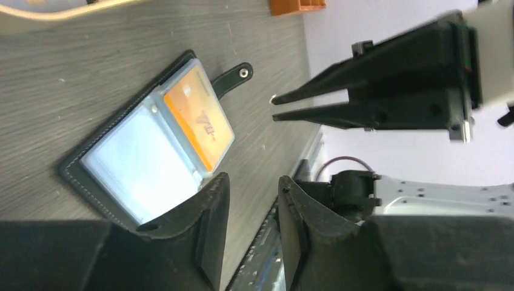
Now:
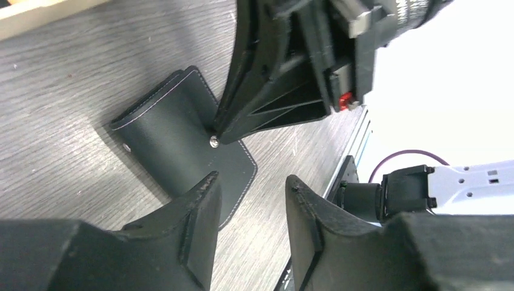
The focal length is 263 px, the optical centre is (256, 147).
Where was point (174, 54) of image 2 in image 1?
[187, 48]
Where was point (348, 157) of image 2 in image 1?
[303, 160]
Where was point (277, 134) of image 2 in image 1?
[253, 128]
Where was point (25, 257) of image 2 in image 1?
on the gripper
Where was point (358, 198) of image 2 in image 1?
[310, 193]
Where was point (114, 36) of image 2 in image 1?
[149, 26]
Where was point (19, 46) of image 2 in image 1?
[90, 22]
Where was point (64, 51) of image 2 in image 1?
[117, 31]
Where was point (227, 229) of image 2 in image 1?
hidden
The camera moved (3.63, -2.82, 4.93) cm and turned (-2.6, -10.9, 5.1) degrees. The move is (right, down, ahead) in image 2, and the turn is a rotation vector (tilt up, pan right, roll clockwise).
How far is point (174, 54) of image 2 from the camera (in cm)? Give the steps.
In image 1: (187, 48)
Lens distortion: small
Without the rotation = (187, 48) rotated by (2.6, 10.9, -5.1) degrees = (229, 42)
Shift in x = 229 − 174 = 55 px
Pixels from centre = 229 − 256 = -27 px
Depth = (focal length × move right − pixels from centre × move ahead) ÷ shift = (263 × 3.63 − (-27) × 4.93) ÷ 55 = (954.69 − (-133.11)) ÷ 55 = 1087.8 ÷ 55 = 19.8 cm
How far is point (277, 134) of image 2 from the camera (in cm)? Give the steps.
In image 1: (253, 128)
Lens distortion: small
Without the rotation = (253, 128) rotated by (2.6, 10.9, -5.1) degrees = (301, 114)
Shift in x = 301 − 277 = 24 px
Pixels from centre = 301 − 256 = 45 px
Depth = (focal length × move right − pixels from centre × move ahead) ÷ shift = (263 × 3.63 − 45 × 4.93) ÷ 24 = (954.69 − 221.85) ÷ 24 = 732.84 ÷ 24 = 30.5 cm
